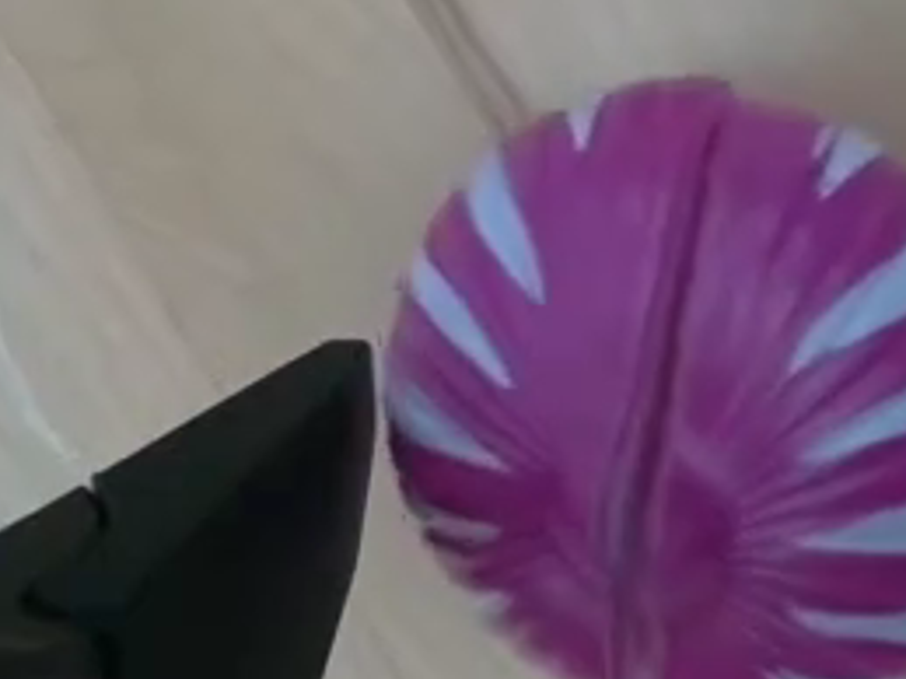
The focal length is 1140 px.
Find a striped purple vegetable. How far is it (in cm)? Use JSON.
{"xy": [711, 393], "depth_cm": 8.0}
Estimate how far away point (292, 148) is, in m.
0.129
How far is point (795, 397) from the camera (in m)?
0.080
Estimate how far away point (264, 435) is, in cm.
8.3
